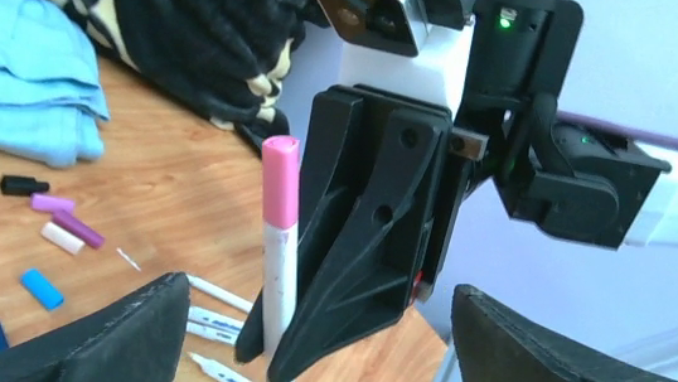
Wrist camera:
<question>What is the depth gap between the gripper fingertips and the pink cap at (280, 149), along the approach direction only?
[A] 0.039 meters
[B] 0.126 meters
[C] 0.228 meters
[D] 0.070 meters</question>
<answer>A</answer>
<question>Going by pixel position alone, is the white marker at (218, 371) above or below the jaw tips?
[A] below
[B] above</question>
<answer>A</answer>
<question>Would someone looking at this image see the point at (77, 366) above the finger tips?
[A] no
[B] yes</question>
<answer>A</answer>
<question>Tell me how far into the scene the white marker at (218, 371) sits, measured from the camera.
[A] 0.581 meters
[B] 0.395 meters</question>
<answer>B</answer>
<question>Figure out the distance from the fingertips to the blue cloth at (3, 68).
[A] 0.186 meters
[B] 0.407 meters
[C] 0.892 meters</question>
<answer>B</answer>
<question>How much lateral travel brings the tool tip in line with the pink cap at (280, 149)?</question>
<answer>0.013 meters to the left.</answer>
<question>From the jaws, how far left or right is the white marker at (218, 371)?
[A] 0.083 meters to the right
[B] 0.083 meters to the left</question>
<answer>B</answer>
